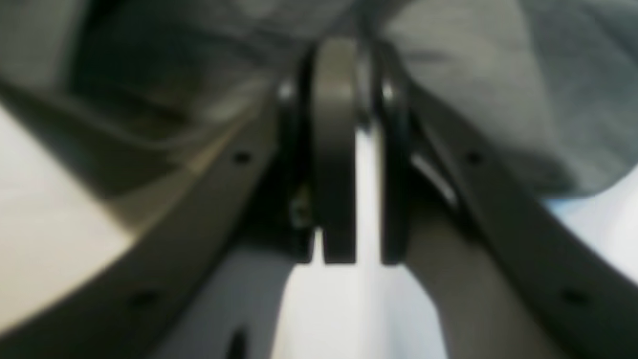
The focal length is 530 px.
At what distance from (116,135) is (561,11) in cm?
14.0

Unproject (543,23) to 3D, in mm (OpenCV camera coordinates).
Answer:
(73, -50, 161)

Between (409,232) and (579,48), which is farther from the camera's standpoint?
(579,48)

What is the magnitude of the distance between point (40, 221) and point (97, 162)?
0.021 metres

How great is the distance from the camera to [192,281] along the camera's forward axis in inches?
2.43

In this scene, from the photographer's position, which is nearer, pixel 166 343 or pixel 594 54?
pixel 166 343

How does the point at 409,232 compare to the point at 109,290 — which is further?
the point at 409,232

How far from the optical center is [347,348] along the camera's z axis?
14.6 centimetres

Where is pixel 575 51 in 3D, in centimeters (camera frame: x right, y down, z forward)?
(8.3, -4.1, 16.1)

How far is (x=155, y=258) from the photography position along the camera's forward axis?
6.6 cm

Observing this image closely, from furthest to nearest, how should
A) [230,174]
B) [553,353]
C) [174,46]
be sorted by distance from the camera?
[174,46] > [230,174] > [553,353]

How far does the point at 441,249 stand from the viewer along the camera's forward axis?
8.3 centimetres

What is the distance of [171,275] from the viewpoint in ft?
0.207

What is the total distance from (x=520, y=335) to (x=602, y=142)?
0.121 metres

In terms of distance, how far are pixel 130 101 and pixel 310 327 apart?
0.076 m

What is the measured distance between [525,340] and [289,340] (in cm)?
9.4

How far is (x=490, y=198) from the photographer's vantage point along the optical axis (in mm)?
72

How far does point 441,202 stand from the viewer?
0.081 m

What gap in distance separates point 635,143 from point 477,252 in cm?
12.5

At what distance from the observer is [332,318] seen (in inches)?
5.80

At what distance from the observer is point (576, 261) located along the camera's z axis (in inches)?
2.46

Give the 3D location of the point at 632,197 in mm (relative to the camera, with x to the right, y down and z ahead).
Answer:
(101, 6, 164)

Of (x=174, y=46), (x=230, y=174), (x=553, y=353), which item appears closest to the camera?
(x=553, y=353)
